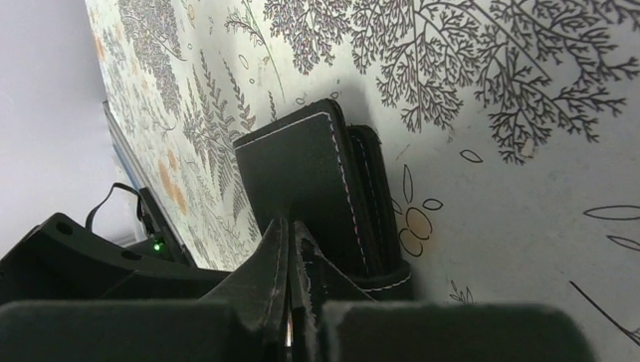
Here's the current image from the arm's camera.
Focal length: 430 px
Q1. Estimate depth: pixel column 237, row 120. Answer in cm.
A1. Approximately 20.6 centimeters

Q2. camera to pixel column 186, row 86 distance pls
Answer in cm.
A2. Approximately 25.5 centimeters

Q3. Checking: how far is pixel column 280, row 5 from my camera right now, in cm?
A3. Approximately 14.3 centimeters

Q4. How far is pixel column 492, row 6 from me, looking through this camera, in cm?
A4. Approximately 8.3 centimeters

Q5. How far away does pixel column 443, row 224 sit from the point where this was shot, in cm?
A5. Approximately 11.2 centimeters

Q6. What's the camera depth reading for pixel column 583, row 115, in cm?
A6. Approximately 7.6 centimeters

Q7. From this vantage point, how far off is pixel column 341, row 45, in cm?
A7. Approximately 12.3 centimeters

